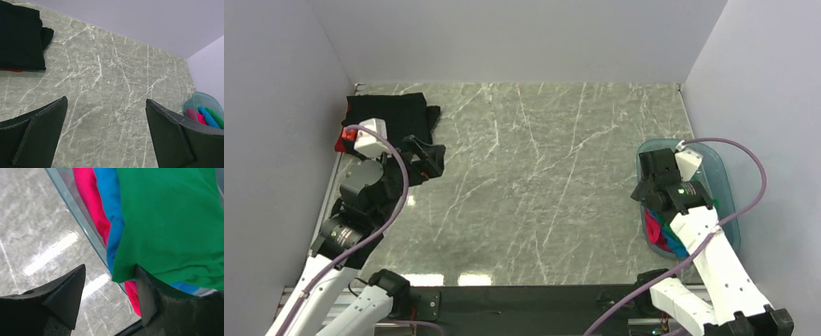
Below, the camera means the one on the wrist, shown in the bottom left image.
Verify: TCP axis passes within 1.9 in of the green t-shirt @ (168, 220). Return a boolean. false
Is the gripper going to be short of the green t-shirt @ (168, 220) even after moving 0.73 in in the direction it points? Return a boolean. true
